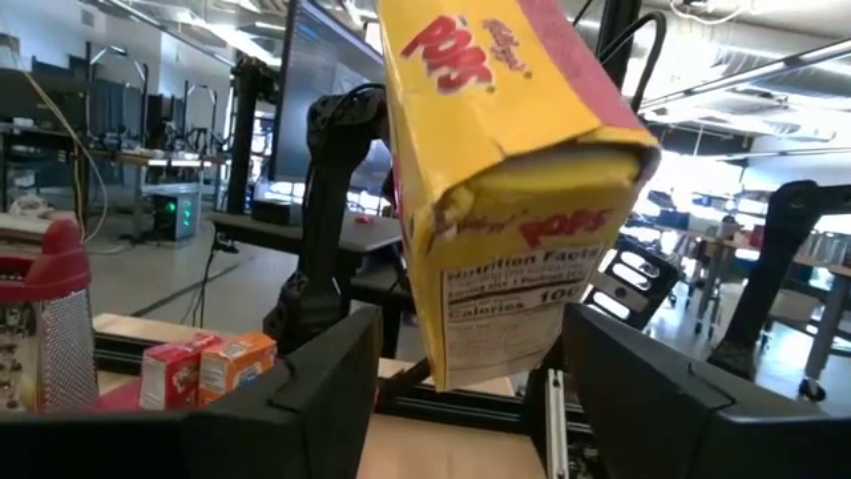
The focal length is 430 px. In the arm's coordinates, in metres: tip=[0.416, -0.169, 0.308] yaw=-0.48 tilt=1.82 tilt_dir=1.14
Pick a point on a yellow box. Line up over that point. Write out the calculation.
Yellow box: at (527, 153)
Going straight down, the gripper lands at: (468, 319)
Error right in the image ≈ 0.005 m
Error up in the image ≈ -0.009 m (measured in the arm's xy plane; from this camera angle, the point appears above the landing spot)
Image right, in the arm's axes = (cos(yaw), sin(yaw)) = (cos(-0.48), sin(-0.48)) = (0.887, -0.462)
Image up, in the arm's axes = (-sin(yaw), cos(yaw)) = (0.462, 0.887)
Move = error right · image right + error up · image up = 0.005 · (0.887, -0.462) + (-0.009) · (0.462, 0.887) = (0.000, -0.010) m
Target = tip + move = (0.416, -0.169) + (0.000, -0.010) = (0.416, -0.179) m
Distance to move = √(0.000² + (-0.010)²) = 0.010 m
Lined up before the move (within 0.02 m)? 0.010 < 0.02, so yes
